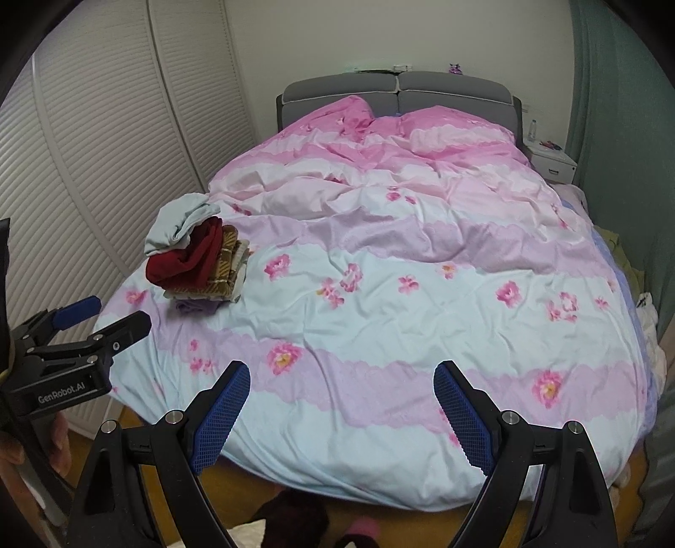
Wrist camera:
please estimate depth for the spot at pixel (291, 432)
Round it. 41cm.
For this image, determine the depth of the spot at pixel (136, 208). Round it. 112cm.
Estimate the camera's range to the spot at pixel (364, 353). Round it. 50cm.
Would the spot at pixel (161, 318) be farther from the viewpoint than the spot at pixel (340, 105)? Return a boolean. False
Tell me the distance from the camera to the spot at pixel (147, 162). Round it. 112cm.
Give me the direct distance from the spot at pixel (364, 353) to the spot at pixel (340, 105). Round it. 138cm.
